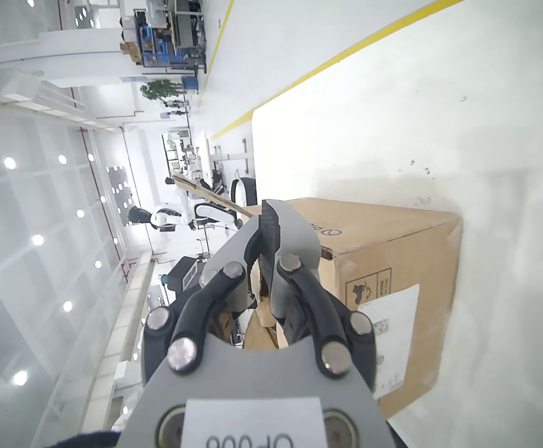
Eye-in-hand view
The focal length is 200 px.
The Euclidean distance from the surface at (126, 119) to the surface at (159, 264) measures 4.799 meters.
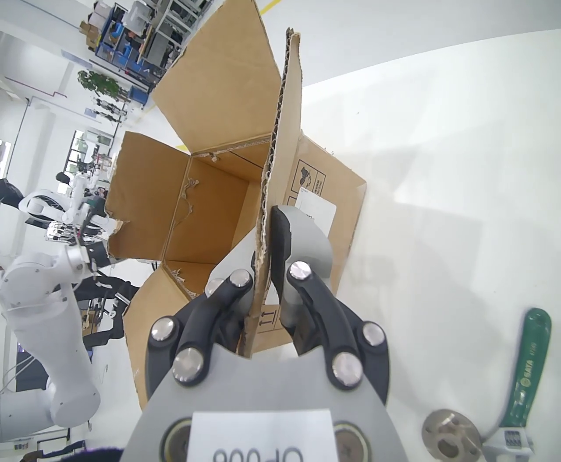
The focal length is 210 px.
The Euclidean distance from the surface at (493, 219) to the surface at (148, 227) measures 0.489 meters.
